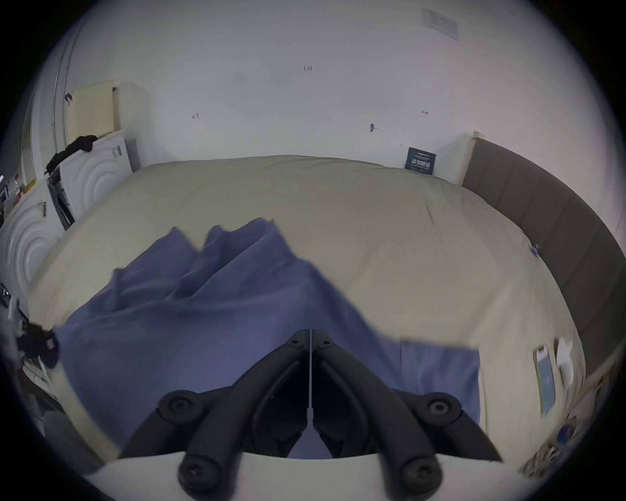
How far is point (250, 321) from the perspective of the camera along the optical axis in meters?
0.194

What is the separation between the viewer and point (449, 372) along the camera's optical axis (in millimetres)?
149

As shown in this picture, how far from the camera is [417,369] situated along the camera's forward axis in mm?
162

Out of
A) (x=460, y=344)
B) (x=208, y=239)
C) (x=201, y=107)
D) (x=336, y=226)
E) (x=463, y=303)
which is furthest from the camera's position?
(x=201, y=107)

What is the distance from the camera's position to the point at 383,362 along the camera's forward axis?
0.562 feet

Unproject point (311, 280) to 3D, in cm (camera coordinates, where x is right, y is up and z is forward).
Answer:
(-0.3, -4.0, 24.6)

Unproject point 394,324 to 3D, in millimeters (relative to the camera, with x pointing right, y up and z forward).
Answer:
(103, -92, 207)

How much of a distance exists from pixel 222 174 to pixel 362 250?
56.4 centimetres

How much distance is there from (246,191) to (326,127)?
1.919 ft

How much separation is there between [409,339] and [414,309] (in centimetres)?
4.8

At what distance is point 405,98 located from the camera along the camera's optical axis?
61.7cm

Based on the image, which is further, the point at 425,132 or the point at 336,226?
the point at 425,132

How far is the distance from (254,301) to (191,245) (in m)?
0.180

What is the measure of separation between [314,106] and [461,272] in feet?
2.883

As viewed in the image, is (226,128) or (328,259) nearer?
(328,259)

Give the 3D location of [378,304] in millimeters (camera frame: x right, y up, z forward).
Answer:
(86, -70, 229)

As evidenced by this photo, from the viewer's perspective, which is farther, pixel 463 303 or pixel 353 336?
pixel 463 303

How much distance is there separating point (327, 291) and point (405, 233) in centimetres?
22.2

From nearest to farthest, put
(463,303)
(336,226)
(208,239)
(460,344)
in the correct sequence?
(460,344) → (463,303) → (208,239) → (336,226)

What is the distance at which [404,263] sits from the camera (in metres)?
0.287

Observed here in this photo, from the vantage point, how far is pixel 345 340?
18.8 cm

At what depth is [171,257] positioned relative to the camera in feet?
0.852

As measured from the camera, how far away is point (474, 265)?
0.288 meters
